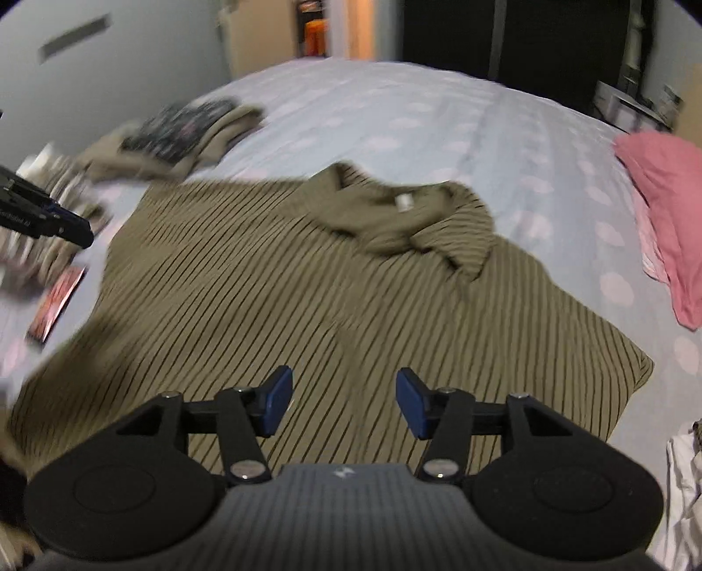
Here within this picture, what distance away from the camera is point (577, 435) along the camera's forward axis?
60 millimetres

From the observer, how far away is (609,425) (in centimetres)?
23.6

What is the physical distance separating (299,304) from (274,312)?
3.0cm

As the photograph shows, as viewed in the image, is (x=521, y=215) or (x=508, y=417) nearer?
(x=508, y=417)

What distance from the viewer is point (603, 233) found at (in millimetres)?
427

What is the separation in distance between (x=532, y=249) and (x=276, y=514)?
481 mm

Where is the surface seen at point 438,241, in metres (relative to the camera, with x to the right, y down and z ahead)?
(0.118, -0.070, 0.398)

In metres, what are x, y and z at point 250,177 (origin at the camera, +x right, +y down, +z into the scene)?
(-0.175, -0.220, 0.557)

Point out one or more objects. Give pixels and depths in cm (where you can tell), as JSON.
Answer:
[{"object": "bed", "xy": [438, 114], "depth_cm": 72.9}, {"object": "olive shirt", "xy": [306, 281], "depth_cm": 38.9}, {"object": "pink pillow", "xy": [667, 197]}]

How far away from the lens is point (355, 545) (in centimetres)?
3.8

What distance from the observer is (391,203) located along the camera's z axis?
1.602 feet

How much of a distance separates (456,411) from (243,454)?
0.180 feet

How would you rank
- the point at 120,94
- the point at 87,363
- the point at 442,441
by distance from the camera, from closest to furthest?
1. the point at 442,441
2. the point at 87,363
3. the point at 120,94

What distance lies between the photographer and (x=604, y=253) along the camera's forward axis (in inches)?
15.68

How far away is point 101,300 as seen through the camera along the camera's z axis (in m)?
0.38

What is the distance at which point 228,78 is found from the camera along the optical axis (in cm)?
178.5

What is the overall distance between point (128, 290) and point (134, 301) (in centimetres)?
2.6

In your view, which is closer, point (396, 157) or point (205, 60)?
point (396, 157)
